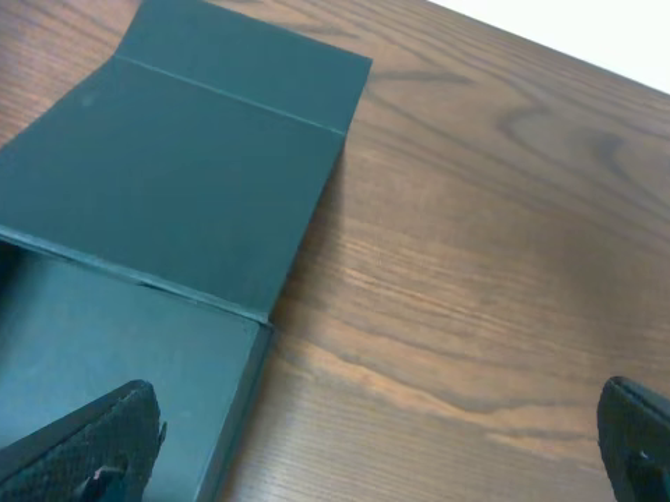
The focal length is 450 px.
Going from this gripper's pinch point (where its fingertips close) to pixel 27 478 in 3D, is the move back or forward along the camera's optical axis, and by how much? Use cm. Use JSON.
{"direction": "back", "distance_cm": 2.5}

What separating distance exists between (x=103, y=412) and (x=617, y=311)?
1.287 feet

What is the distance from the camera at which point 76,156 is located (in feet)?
1.034

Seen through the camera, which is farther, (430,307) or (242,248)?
(430,307)

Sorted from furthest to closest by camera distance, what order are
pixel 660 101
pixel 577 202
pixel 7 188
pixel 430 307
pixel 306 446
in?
pixel 660 101, pixel 577 202, pixel 430 307, pixel 306 446, pixel 7 188

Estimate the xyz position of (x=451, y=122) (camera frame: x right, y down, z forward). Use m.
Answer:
(0.103, -0.113, 0.389)

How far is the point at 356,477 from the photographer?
1.074ft

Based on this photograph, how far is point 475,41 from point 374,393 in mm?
325

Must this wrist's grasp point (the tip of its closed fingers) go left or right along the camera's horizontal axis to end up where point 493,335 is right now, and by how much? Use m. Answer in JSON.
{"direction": "right", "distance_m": 0.119}

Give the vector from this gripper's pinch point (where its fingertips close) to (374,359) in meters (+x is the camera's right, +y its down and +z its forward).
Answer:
(0.023, 0.048, 0.251)

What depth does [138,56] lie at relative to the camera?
0.385 m

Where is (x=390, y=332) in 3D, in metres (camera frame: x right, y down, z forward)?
(0.043, 0.063, 0.350)

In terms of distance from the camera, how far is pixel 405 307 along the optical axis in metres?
0.354

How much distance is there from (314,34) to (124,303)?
0.273 meters

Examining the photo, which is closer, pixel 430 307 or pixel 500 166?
pixel 430 307

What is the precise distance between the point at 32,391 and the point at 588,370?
1.360 ft

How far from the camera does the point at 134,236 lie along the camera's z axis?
0.286 m

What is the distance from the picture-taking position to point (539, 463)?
334mm

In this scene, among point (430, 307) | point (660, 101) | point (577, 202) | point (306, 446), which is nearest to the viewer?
point (306, 446)

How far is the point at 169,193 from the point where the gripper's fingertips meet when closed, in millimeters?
256

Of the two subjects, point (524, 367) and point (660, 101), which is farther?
point (660, 101)

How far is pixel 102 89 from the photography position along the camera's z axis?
1.175ft

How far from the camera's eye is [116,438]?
0.088 m

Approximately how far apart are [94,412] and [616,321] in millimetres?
391

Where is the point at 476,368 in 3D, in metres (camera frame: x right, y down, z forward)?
(0.111, 0.092, 0.347)

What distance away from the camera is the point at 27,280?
1.134 feet

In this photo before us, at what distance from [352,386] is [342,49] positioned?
285 mm
